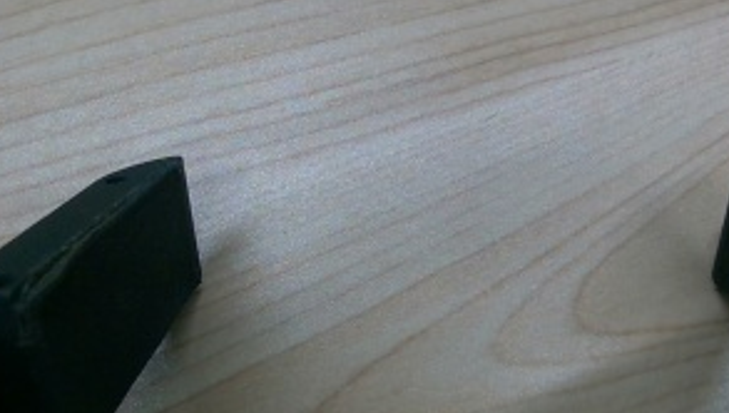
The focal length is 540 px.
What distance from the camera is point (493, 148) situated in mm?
110

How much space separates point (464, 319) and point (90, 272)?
6.0 centimetres

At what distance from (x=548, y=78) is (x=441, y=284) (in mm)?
53

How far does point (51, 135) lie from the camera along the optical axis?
11.8 centimetres

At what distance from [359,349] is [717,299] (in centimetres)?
6.7

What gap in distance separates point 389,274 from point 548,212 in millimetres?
34

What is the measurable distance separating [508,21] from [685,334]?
0.076 m

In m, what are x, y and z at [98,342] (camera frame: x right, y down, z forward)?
(-0.032, 0.017, 0.070)

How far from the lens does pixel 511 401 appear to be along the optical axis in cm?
9.2

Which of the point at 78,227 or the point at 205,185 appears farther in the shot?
the point at 205,185

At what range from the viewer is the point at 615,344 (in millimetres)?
94

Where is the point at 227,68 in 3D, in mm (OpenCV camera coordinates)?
(-30, -31, 122)

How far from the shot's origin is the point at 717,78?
113 mm

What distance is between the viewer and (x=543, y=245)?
0.102 m

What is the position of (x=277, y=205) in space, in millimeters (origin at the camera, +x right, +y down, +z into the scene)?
(-17, 0, 109)

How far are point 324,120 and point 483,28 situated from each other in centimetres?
4.3

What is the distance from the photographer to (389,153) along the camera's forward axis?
0.111m

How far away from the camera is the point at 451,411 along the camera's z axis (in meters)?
0.093

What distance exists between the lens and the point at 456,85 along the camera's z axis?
0.382 feet

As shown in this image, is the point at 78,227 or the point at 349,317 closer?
the point at 78,227

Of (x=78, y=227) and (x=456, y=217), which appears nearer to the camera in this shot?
(x=78, y=227)
